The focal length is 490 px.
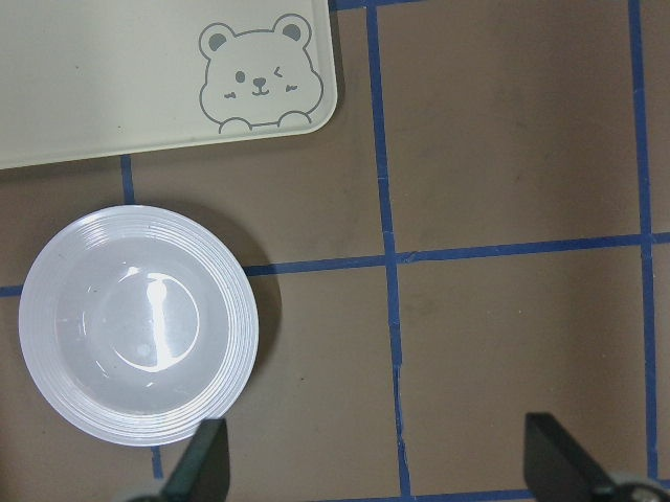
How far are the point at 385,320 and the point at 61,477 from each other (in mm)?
373

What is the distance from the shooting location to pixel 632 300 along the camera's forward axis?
18.14 inches

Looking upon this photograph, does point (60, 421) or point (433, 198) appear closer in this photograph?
point (433, 198)

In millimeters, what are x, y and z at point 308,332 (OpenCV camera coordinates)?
(-28, 79, 476)

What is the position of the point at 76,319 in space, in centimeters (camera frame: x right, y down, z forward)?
(-24.9, 6.6, 46.5)

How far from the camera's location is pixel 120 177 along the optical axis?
1.542 feet

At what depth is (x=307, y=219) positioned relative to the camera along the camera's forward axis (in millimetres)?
467

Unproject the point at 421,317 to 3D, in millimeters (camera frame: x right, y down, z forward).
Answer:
(81, 64, 470)

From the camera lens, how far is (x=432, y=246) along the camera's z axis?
18.26 inches

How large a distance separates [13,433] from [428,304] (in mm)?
445

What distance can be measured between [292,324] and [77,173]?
0.255 m

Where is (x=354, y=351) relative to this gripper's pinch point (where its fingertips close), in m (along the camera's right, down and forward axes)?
(0.005, 0.041, 0.315)

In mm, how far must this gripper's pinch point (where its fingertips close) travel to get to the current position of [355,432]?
345

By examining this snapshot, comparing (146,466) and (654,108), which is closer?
(654,108)

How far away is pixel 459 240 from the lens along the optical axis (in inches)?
18.20

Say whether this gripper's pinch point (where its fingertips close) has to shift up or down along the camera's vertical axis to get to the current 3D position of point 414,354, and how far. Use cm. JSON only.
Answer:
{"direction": "down", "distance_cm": 4.3}

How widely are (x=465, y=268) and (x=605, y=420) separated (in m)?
0.204

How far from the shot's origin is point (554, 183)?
1.491ft

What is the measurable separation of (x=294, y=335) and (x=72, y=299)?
213 millimetres

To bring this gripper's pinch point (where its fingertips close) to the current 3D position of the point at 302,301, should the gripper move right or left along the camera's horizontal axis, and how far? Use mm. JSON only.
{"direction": "left", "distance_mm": 46}

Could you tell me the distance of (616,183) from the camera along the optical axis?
0.452 meters

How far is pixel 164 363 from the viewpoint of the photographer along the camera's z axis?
479 millimetres

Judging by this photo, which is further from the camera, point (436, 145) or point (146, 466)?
point (146, 466)

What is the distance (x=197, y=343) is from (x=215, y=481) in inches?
14.19

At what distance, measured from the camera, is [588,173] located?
17.80 inches
